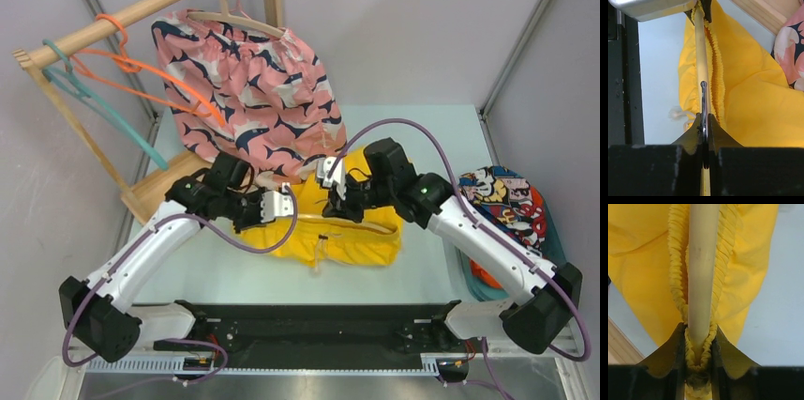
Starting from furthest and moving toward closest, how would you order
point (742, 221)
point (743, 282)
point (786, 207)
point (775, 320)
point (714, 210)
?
1. point (775, 320)
2. point (786, 207)
3. point (743, 282)
4. point (742, 221)
5. point (714, 210)

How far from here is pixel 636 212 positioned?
268 mm

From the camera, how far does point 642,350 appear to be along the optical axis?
36.5 centimetres

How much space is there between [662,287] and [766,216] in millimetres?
146

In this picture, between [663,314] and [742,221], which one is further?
[663,314]

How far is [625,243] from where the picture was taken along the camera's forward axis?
0.969 feet

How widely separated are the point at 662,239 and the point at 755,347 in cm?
20.3

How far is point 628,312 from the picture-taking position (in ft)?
1.15

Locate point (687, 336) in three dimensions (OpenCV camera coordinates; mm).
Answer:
(-10, 18, 113)

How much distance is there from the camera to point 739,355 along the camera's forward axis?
0.297ft

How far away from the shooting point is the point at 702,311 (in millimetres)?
100

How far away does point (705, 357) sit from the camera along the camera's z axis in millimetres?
111

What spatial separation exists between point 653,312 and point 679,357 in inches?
8.20

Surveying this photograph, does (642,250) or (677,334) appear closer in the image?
(677,334)

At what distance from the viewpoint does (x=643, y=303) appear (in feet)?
0.96

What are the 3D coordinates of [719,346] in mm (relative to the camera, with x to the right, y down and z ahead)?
(6, 21, 100)

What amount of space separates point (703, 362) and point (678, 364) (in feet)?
0.11

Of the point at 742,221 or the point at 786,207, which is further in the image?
the point at 786,207

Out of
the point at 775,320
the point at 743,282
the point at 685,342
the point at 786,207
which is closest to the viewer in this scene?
the point at 685,342

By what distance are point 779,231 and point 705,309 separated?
0.732 ft

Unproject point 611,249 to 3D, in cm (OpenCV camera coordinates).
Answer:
(-14.1, -7.7, 31.2)

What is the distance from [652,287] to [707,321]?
194mm

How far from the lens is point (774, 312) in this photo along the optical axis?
304 mm
